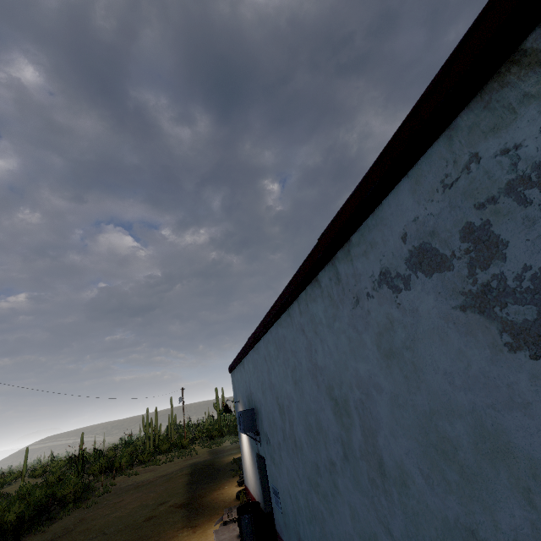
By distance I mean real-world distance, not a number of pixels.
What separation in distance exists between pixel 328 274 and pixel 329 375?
125 cm

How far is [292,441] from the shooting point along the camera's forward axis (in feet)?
15.6

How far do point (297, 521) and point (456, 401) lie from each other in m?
4.78

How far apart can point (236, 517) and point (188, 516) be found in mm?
2787

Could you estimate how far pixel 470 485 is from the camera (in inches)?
65.7

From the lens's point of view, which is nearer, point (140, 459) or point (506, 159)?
point (506, 159)

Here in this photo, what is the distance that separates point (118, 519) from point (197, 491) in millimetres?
3453

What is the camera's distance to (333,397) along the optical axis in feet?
10.6

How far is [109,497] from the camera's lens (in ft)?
58.4

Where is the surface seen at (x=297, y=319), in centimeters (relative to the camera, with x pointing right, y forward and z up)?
(42, 414, -76)

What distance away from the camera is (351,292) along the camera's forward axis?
2.74 m

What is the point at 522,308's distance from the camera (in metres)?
1.34

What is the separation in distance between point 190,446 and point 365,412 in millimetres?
45809

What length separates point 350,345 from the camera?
2.82 metres

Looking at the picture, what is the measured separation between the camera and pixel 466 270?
1602 mm

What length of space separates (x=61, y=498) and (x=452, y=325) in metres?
26.6

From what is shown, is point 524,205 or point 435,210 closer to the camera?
point 524,205

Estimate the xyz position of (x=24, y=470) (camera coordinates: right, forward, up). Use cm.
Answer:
(-3623, 3991, -2949)

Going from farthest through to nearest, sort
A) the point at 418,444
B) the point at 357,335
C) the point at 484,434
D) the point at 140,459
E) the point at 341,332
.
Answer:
the point at 140,459
the point at 341,332
the point at 357,335
the point at 418,444
the point at 484,434

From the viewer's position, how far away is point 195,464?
70.7 ft

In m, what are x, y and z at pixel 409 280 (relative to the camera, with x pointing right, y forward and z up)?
(1.04, 2.01, -0.07)

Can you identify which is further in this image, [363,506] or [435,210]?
[363,506]

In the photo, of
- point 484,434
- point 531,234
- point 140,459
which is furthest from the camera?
point 140,459
